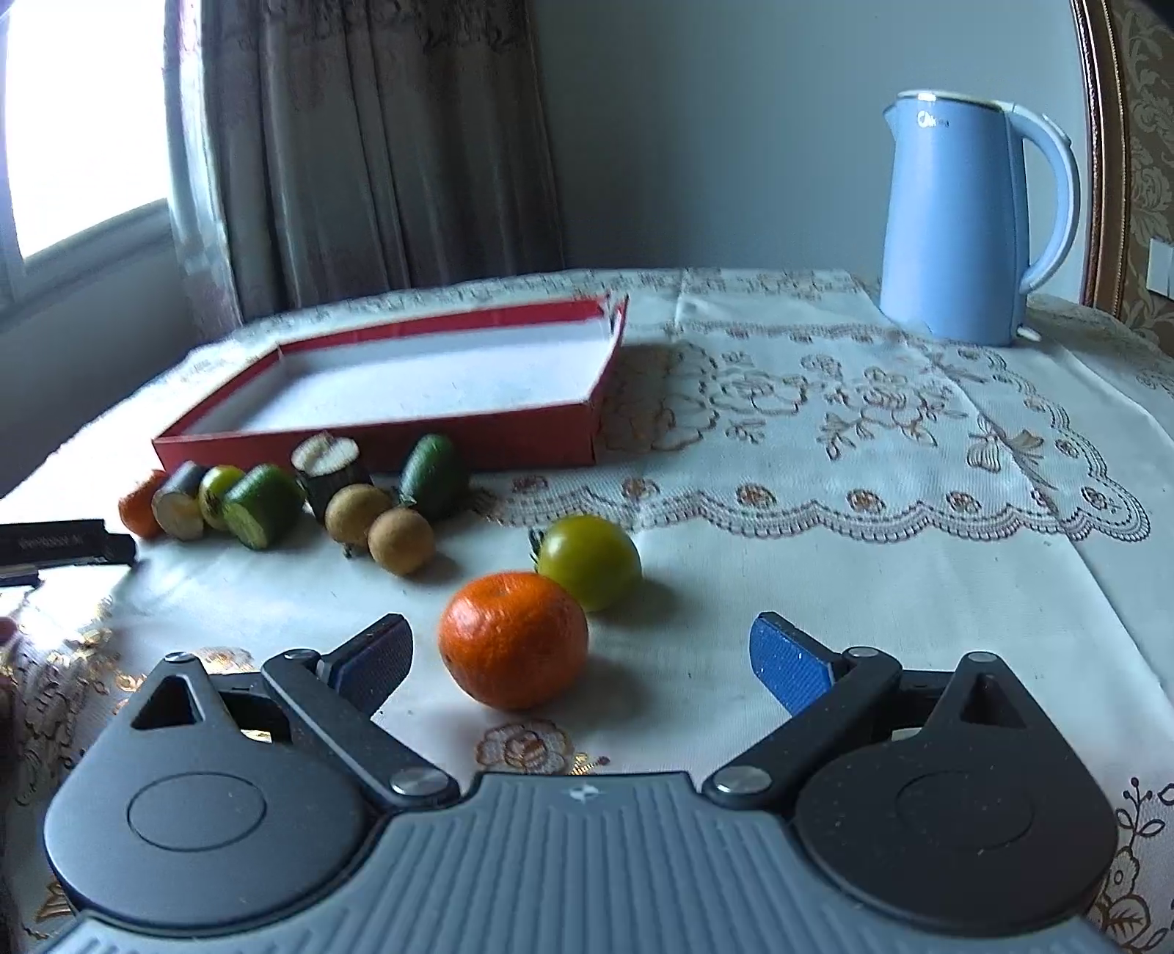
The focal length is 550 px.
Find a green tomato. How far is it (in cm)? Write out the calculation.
Position in the image: (589, 562)
Endpoints: (549, 525), (630, 591)
Apparent span = √((630 - 549)² + (591 - 525)²) = 104 px
Actual span ≈ 3.6 cm
Distance from the camera = focal length × actual span / apparent span = 550 × 3.6 / 104 = 19.0 cm
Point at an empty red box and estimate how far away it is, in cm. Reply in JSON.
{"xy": [406, 438], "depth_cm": 26.9}
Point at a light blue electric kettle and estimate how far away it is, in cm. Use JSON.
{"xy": [962, 221], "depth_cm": 35.1}
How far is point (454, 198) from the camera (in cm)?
109.5
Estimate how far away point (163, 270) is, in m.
0.763
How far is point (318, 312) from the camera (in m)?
0.700
